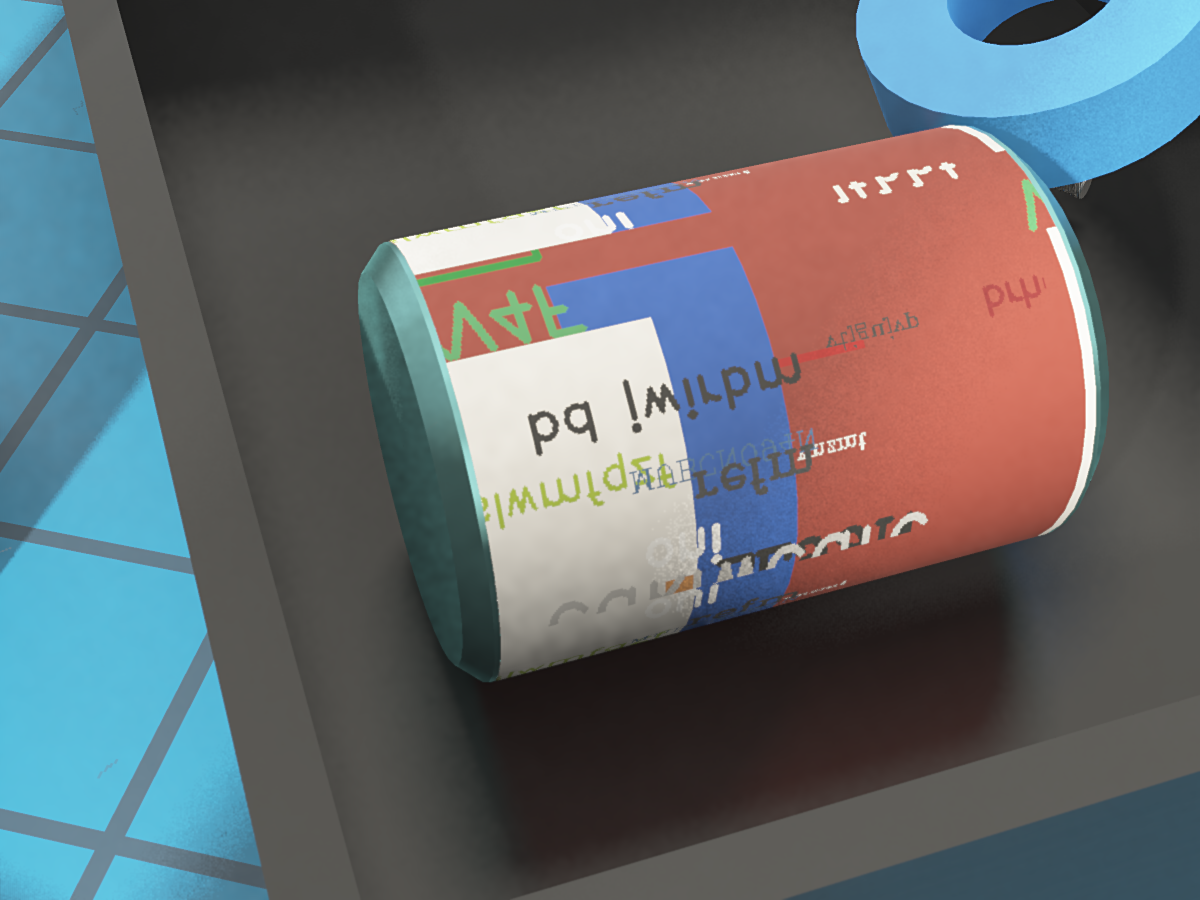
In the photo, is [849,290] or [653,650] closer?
[849,290]

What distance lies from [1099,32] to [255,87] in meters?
0.213

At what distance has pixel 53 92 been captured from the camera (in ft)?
1.432

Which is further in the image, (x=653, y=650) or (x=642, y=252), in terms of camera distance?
(x=653, y=650)

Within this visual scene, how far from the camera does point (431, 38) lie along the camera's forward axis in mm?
448

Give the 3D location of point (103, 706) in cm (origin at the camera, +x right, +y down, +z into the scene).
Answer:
(-8.6, 4.4, 30.5)

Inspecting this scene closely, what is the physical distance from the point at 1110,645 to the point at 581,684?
9.4cm

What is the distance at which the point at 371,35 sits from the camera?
449mm

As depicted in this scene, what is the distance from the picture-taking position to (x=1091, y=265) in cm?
38.5

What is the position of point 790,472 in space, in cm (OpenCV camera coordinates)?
(2.9, 0.3, 26.8)

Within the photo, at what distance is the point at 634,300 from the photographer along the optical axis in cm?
26.5

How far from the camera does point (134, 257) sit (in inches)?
10.75

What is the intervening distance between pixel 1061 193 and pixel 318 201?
169mm

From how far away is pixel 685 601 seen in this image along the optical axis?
0.277m

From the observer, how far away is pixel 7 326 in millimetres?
375

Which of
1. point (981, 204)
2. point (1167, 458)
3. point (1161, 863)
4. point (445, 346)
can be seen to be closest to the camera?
point (1161, 863)

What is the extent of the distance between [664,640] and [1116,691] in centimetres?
7.8

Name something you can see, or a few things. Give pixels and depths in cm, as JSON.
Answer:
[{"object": "can", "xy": [730, 392], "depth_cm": 26.4}]
